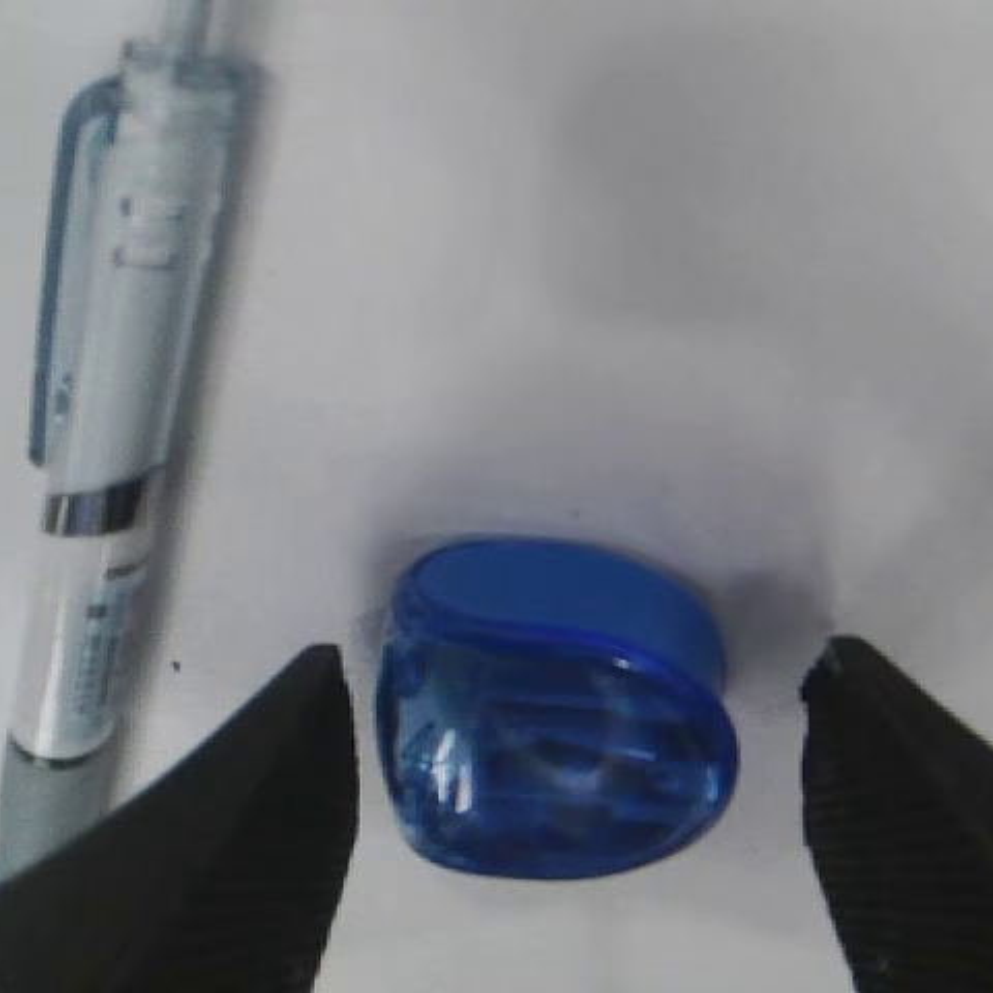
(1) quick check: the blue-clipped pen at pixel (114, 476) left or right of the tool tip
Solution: Left!
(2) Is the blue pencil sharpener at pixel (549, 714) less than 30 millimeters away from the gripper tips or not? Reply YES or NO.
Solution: YES
